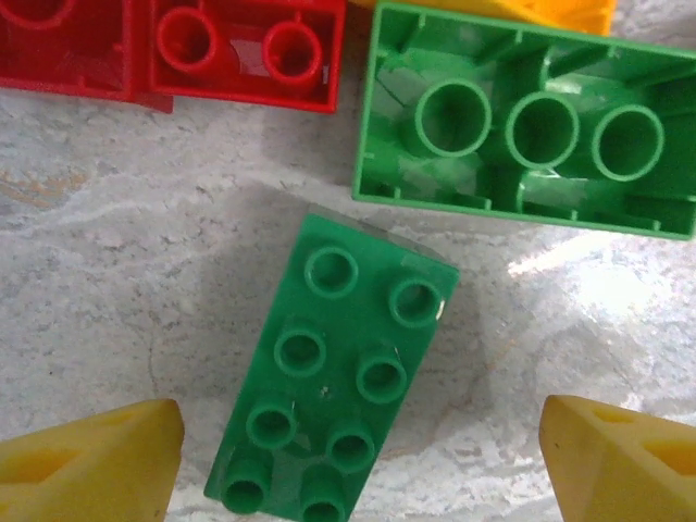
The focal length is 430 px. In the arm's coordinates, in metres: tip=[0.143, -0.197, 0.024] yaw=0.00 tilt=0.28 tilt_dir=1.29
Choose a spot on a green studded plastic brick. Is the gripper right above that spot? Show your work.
Green studded plastic brick: pixel (361, 298)
Spot straight below the gripper: (359, 422)
Gap right in the image ≈ 0.000 m
Gap up in the image ≈ 0.030 m
Image right, in the arm's axes = (cos(yaw), sin(yaw)) = (cos(0.00), sin(0.00)) = (1.000, 0.000)
Image up, in the arm's axes = (-sin(yaw), cos(yaw)) = (0.000, 1.000)
Move = gap right × image right + gap up × image up = 0.000 × (1.000, 0.000) + 0.030 × (0.000, 1.000) = (0.000, 0.030) m
New position = tip + move = (0.143, -0.197) + (0.000, 0.030) = (0.143, -0.167) m
Length of the move = √(0.000² + 0.030²) = 0.030 m
Lined up (within 0.02 m)? 0.030 ≥ 0.02, so no
